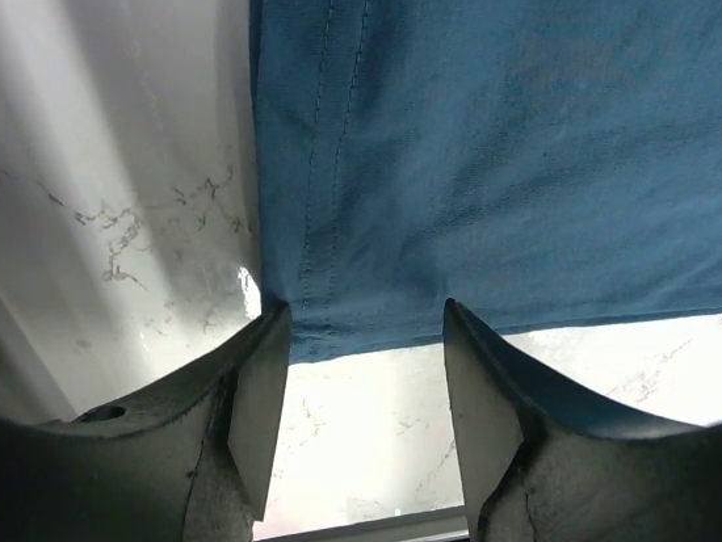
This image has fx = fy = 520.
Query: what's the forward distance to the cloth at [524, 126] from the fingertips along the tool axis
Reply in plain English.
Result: I'd say 0.8 inches.
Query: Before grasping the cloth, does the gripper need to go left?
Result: nope
